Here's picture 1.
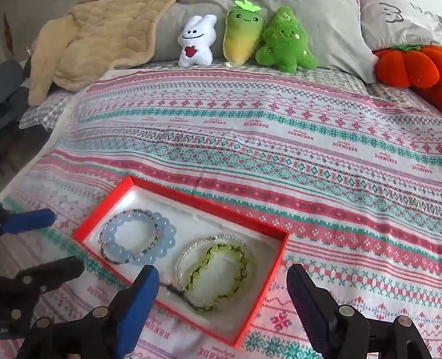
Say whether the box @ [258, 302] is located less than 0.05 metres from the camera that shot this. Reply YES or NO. NO
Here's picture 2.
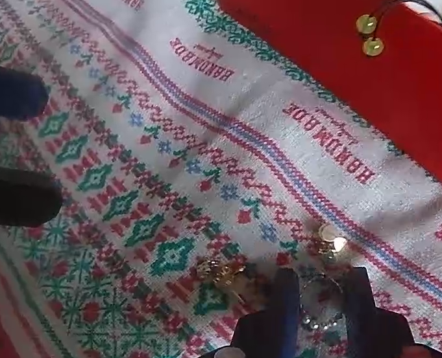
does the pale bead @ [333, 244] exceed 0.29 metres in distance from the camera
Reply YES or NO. NO
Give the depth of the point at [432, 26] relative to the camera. The camera is 0.091 metres from the point at [432, 26].
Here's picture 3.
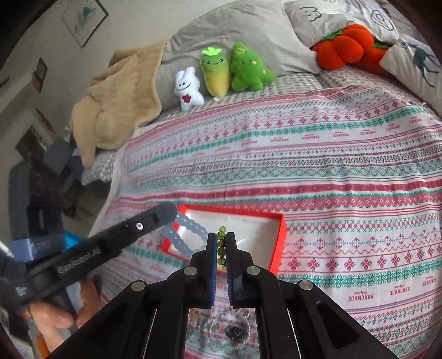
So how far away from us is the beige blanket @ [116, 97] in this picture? The depth is 0.757 metres.
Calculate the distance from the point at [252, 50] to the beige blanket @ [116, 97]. About 0.806 metres apart.
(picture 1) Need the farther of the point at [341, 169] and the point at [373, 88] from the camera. The point at [373, 88] is farther.
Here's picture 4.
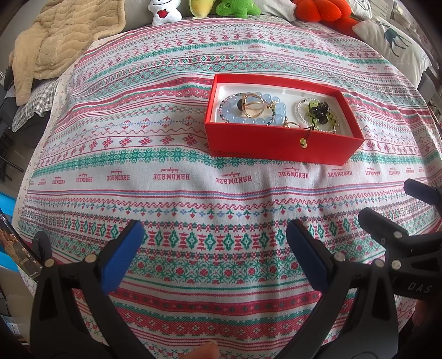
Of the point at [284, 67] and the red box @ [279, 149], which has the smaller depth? It looks like the red box @ [279, 149] is nearer.
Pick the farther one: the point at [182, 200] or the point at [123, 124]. The point at [123, 124] is more distant.
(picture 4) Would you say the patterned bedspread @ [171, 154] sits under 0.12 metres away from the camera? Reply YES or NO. NO
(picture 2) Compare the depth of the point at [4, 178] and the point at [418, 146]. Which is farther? The point at [418, 146] is the more distant one.
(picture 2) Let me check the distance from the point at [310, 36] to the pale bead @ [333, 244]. Best guess: 0.077 metres.
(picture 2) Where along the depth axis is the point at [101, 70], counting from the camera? Around 0.175 metres.
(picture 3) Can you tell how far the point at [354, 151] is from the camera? Approximately 0.261 metres.
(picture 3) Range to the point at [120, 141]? Estimated at 0.838 metres.
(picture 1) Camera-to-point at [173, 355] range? Roughly 0.139 metres.
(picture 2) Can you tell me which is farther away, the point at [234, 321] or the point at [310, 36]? The point at [310, 36], by depth.
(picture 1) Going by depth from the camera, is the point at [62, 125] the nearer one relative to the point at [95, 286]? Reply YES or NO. NO
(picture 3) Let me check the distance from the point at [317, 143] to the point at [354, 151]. roughly 0.083 metres
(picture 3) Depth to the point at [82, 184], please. Approximately 1.107 metres.
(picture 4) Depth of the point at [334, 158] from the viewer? About 0.168 metres from the camera.
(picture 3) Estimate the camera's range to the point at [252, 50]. The camera is 0.457 metres from the point at [252, 50].
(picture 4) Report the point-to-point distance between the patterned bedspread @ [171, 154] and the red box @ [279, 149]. It's about 0.119 metres.
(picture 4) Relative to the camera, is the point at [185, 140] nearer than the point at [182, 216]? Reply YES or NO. NO
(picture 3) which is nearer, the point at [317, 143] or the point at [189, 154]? Going with the point at [317, 143].
